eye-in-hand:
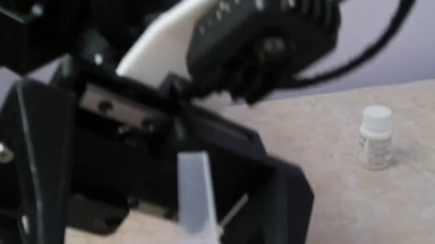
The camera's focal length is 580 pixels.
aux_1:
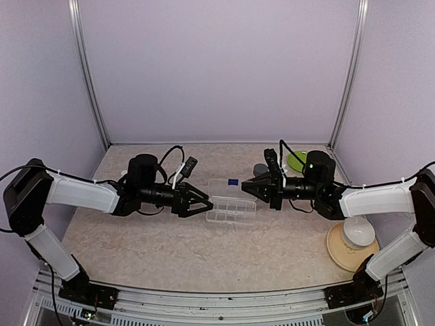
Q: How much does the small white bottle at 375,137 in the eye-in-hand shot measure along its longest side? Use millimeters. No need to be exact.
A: 65 mm
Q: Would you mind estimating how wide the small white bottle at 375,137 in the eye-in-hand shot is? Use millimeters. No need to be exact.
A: 33 mm
